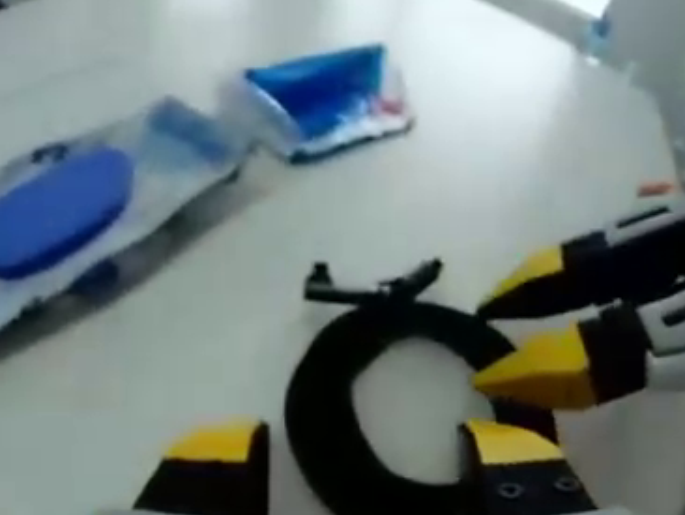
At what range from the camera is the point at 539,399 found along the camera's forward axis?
12.0cm

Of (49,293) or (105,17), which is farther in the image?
(105,17)

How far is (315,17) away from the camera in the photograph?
0.509m

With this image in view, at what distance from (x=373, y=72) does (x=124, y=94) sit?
0.206 metres

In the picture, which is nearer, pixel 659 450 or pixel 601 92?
pixel 659 450

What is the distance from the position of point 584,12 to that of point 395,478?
87.73 inches

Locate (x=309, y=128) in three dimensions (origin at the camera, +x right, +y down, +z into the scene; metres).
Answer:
(-0.023, -0.088, 0.260)

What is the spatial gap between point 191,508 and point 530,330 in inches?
6.82

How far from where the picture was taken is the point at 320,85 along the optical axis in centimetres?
27.0

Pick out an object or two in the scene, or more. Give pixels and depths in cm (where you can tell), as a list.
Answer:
- white table (122,27): 38.8 cm
- black cable (373,463)
- blue packet (324,98): 27.7 cm

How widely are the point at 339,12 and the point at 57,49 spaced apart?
44.0cm

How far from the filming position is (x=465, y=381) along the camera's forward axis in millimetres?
158

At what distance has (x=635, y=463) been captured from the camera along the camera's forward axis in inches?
5.32

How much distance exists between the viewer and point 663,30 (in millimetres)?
1200

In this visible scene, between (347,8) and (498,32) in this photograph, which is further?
(498,32)

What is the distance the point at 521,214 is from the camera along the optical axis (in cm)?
25.3

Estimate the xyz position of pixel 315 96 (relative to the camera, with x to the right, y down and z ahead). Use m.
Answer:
(-0.020, -0.116, 0.270)

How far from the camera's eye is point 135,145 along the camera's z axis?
208mm
